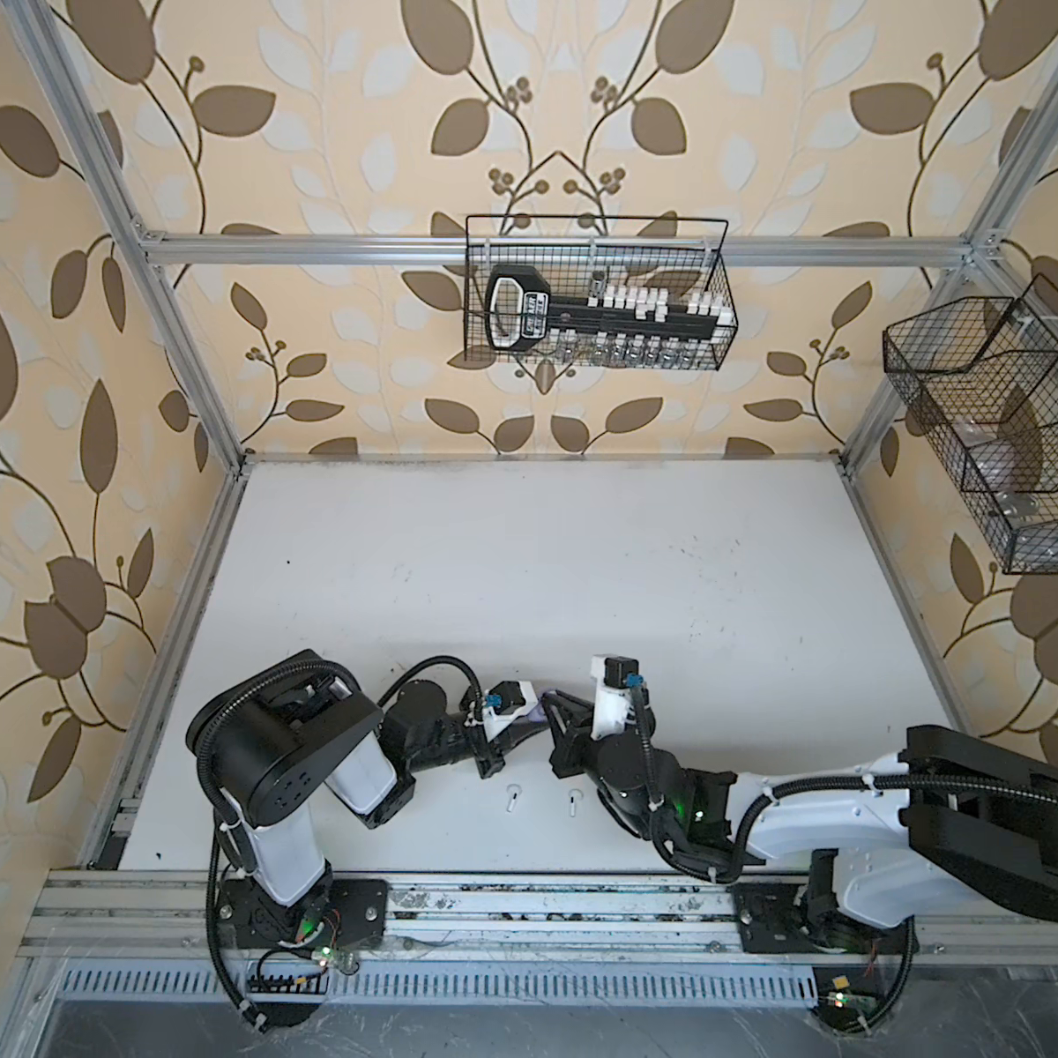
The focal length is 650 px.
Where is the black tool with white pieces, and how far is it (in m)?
(523, 309), 0.847 m
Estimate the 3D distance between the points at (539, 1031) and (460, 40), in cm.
110.7
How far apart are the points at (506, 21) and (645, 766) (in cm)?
82.4
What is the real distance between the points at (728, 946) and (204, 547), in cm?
99.7
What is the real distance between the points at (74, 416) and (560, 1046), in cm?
93.2
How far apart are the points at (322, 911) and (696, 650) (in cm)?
60.7
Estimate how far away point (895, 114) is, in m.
0.809
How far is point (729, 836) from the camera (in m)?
0.588
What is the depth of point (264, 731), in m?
0.496
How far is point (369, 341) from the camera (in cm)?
106.7
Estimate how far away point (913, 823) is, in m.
0.451
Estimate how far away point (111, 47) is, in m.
0.767
